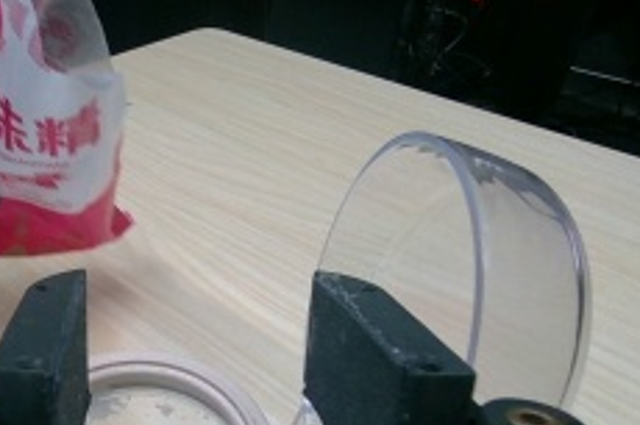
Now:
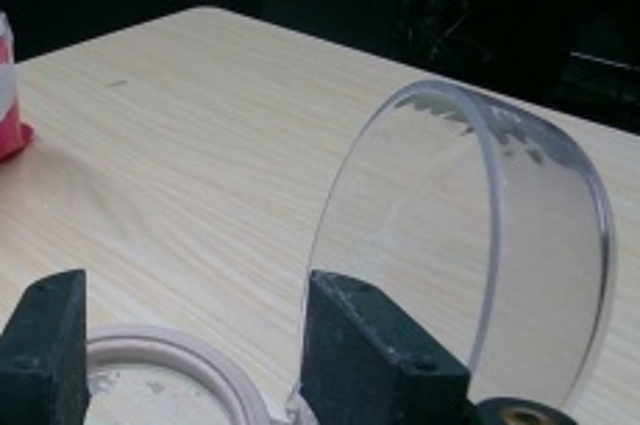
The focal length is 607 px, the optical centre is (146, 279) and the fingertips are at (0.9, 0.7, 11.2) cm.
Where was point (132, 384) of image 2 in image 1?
[142, 407]
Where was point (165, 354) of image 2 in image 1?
[174, 378]
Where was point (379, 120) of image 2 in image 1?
[379, 159]
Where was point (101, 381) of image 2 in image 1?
[113, 404]
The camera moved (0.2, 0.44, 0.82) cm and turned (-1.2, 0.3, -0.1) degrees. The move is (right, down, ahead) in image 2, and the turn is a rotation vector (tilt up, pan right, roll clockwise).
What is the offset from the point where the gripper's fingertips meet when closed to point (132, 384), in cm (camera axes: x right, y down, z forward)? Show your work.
Match in image 1: (142, 407)
Lens distortion: small
Corrected for the turn = (142, 407) rotated by (1.2, -0.3, 0.1) degrees = (139, 394)
Parallax in y = 394 - 384 = 10 px
Pixels from centre = 394 - 279 = 115 px
Depth = (focal length * move down - pixels from centre * move ahead) / parallax = (607 * 0.44 - 115 * 0.82) / 10 = (267.08 - 94.3) / 10 = 172.78 / 10 = 17.3 cm
Right of the camera = (x - centre x) * depth / focal length = (132 - 146) * 17.3 / 607 = -0.4 cm
Down from the camera = (y - centre y) * depth / focal length = (384 - 279) * 17.3 / 607 = 3.0 cm
Offset = (right, down, depth) - fingertips = (-0.4, 3.0, 17.3) - (0.9, 0.7, 11.2) = (-1.3, 2.3, 6.1) cm
If I closed now, would that point be between the fingertips? no
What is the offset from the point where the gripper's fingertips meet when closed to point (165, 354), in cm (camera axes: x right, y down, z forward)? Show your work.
Match in image 1: (174, 378)
Lens distortion: small
Corrected for the turn = (174, 378) rotated by (1.2, -0.3, 0.1) degrees = (171, 365)
Parallax in y = 365 - 354 = 11 px
Pixels from centre = 365 - 279 = 86 px
Depth = (focal length * move down - pixels from centre * move ahead) / parallax = (607 * 0.44 - 86 * 0.82) / 11 = (267.08 - 70.52) / 11 = 196.56 / 11 = 17.9 cm
Right of the camera = (x - centre x) * depth / focal length = (165 - 146) * 17.9 / 607 = 0.6 cm
Down from the camera = (y - centre y) * depth / focal length = (354 - 279) * 17.9 / 607 = 2.2 cm
Offset = (right, down, depth) - fingertips = (0.6, 2.2, 17.9) - (0.9, 0.7, 11.2) = (-0.3, 1.5, 6.7) cm
If I closed now, would that point be between the fingertips? no
